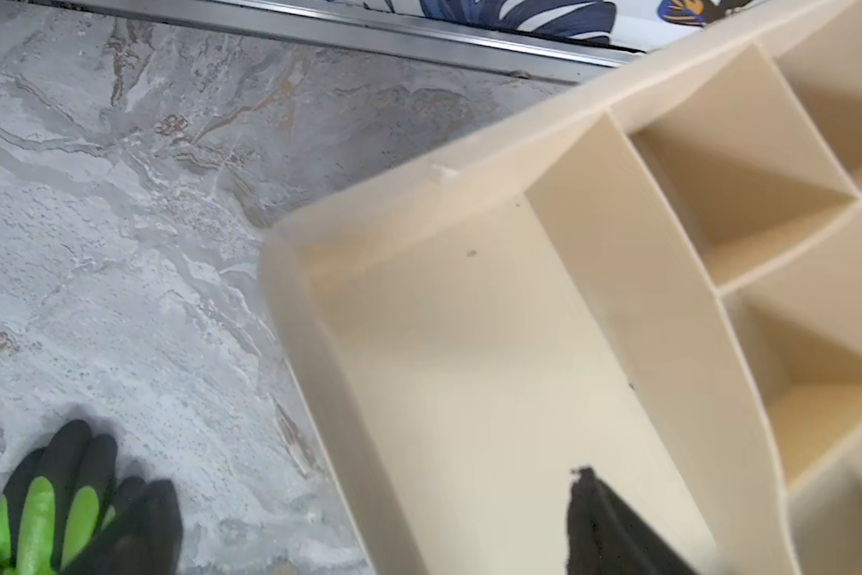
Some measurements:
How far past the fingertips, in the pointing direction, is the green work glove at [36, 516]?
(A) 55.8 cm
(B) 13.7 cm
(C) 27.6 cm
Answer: (B) 13.7 cm
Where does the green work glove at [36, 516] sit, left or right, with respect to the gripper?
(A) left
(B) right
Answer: (A) left
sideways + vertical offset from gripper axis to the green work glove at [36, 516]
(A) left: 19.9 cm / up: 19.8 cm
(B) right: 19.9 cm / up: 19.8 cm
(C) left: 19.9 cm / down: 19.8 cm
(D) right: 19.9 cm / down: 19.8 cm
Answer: (C) left: 19.9 cm / down: 19.8 cm
